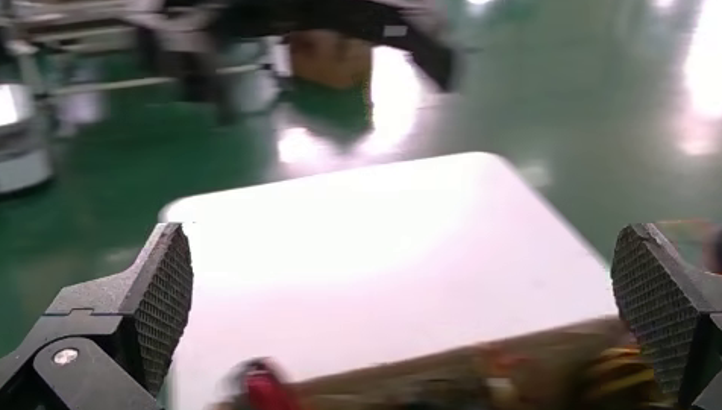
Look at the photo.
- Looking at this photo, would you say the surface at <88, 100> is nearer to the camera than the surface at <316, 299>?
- no
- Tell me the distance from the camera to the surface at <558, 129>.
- approx. 2.75 meters
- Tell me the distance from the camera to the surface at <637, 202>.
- approx. 2.28 meters
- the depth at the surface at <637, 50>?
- approx. 3.50 meters
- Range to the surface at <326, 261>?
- approx. 0.91 meters
